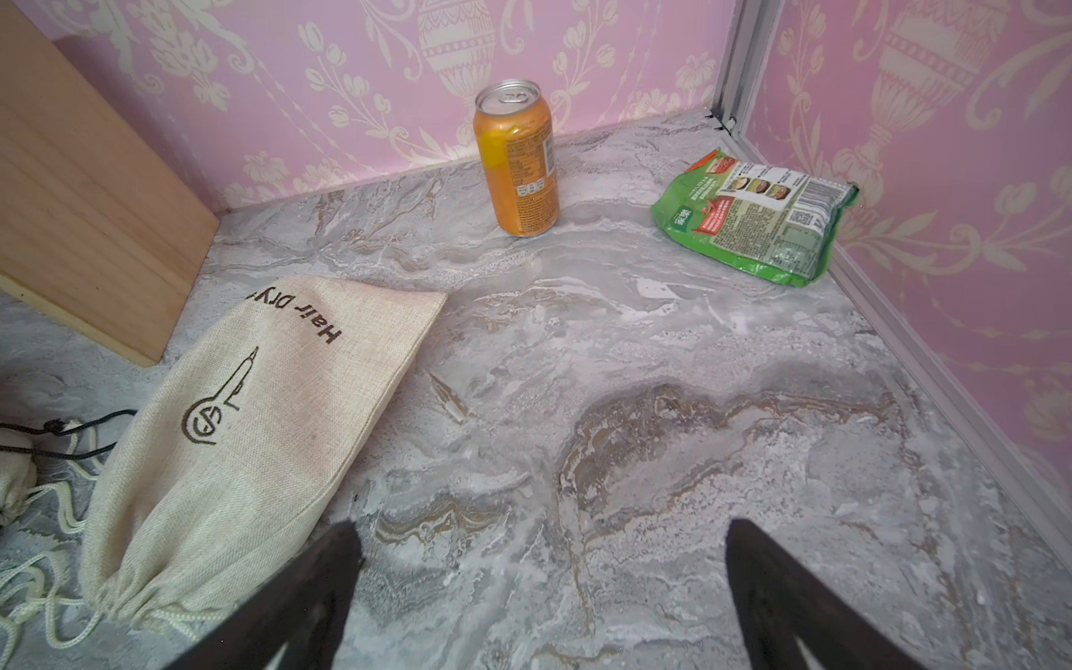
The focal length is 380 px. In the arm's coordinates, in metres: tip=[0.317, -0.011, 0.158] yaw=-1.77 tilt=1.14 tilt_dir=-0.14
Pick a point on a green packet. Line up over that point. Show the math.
Green packet: pixel (754, 215)
Going straight down, the gripper lands at: (571, 602)
Error right in the image ≈ 0.171 m
Error up in the image ≈ 0.256 m
Image right, in the arm's axes = (cos(yaw), sin(yaw)) = (cos(-1.77), sin(-1.77)) = (-0.198, -0.980)
Image up, in the arm's axes = (-sin(yaw), cos(yaw)) = (0.980, -0.198)
Move = error right * image right + error up * image up = 0.171 * (-0.198, -0.980) + 0.256 * (0.980, -0.198) = (0.217, -0.218) m
Goal = tip + move = (0.317, -0.011) + (0.217, -0.218) = (0.534, -0.229) m
Length of the move = sqrt(0.217^2 + (-0.218)^2) = 0.308 m
Lined up before moving (within 0.02 m)? 0.308 >= 0.02, so no
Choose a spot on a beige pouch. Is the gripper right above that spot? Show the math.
Beige pouch: pixel (232, 456)
Going straight down, the gripper lands at: (571, 602)
Error right in the image ≈ -0.173 m
Error up in the image ≈ 0.053 m
Image right, in the arm's axes = (cos(yaw), sin(yaw)) = (cos(-1.77), sin(-1.77)) = (-0.198, -0.980)
Image up, in the arm's axes = (-sin(yaw), cos(yaw)) = (0.980, -0.198)
Move = error right * image right + error up * image up = -0.173 * (-0.198, -0.980) + 0.053 * (0.980, -0.198) = (0.086, 0.159) m
Goal = tip + move = (0.317, -0.011) + (0.086, 0.159) = (0.403, 0.148) m
Length of the move = sqrt(0.086^2 + 0.159^2) = 0.181 m
Lined up (within 0.02 m)? 0.181 >= 0.02, so no
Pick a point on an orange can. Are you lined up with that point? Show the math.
Orange can: pixel (511, 124)
Going straight down, the gripper lands at: (571, 602)
Error right in the image ≈ -0.026 m
Error up in the image ≈ 0.275 m
Image right, in the arm's axes = (cos(yaw), sin(yaw)) = (cos(-1.77), sin(-1.77)) = (-0.198, -0.980)
Image up, in the arm's axes = (-sin(yaw), cos(yaw)) = (0.980, -0.198)
Move = error right * image right + error up * image up = -0.026 * (-0.198, -0.980) + 0.275 * (0.980, -0.198) = (0.275, -0.029) m
Goal = tip + move = (0.317, -0.011) + (0.275, -0.029) = (0.592, -0.040) m
Length of the move = sqrt(0.275^2 + (-0.029)^2) = 0.277 m
Lined up (within 0.02 m)? 0.277 >= 0.02, so no
